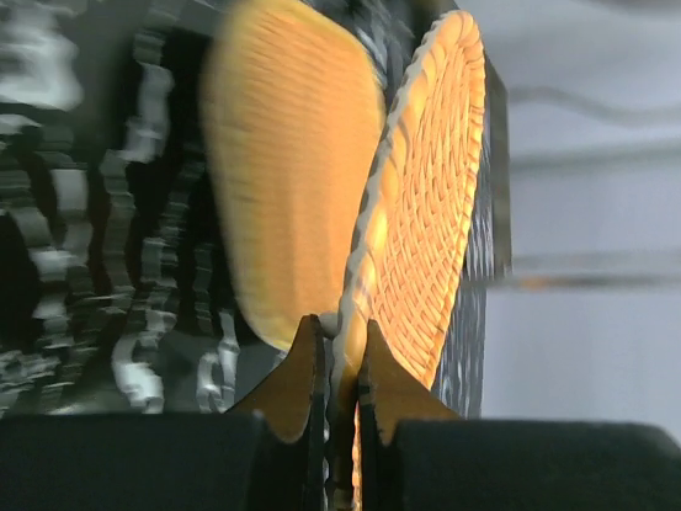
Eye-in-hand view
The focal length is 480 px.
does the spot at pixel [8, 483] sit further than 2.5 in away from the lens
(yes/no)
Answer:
No
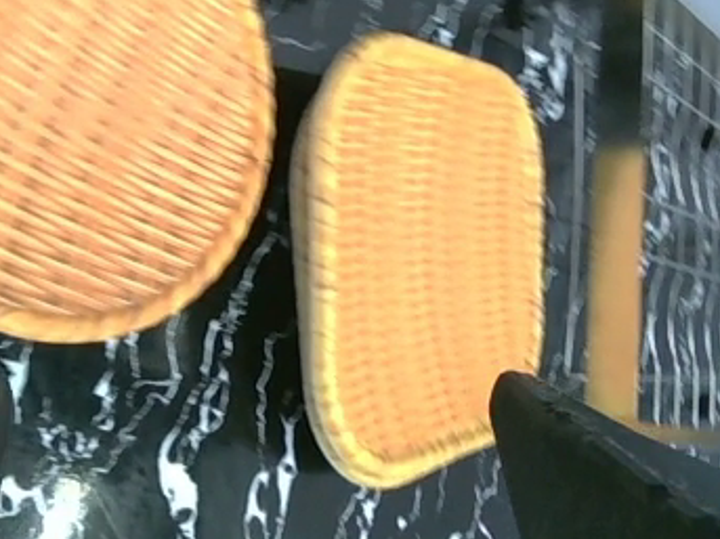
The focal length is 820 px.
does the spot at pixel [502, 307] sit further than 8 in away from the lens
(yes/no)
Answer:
Yes
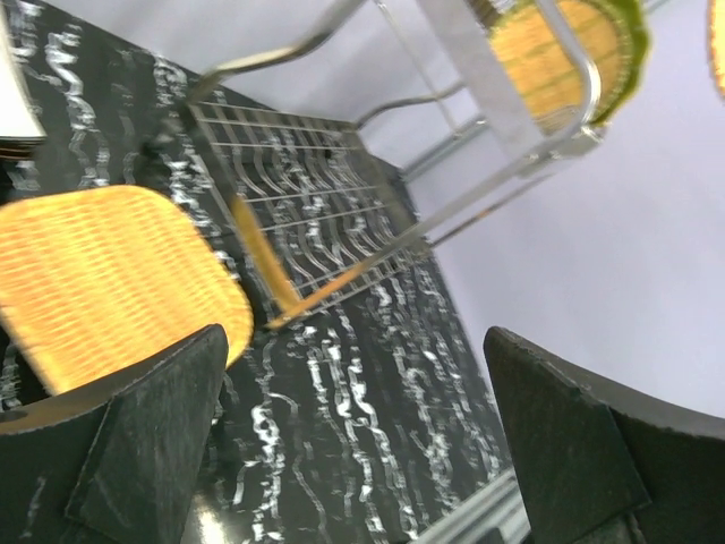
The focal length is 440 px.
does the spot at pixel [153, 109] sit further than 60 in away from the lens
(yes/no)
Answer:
No
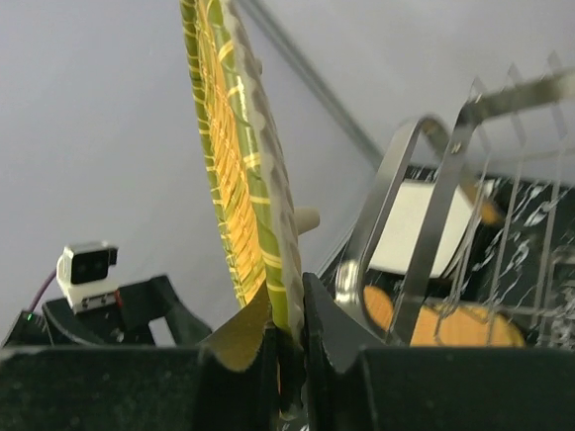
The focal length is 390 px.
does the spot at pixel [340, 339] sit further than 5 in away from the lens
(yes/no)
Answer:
No
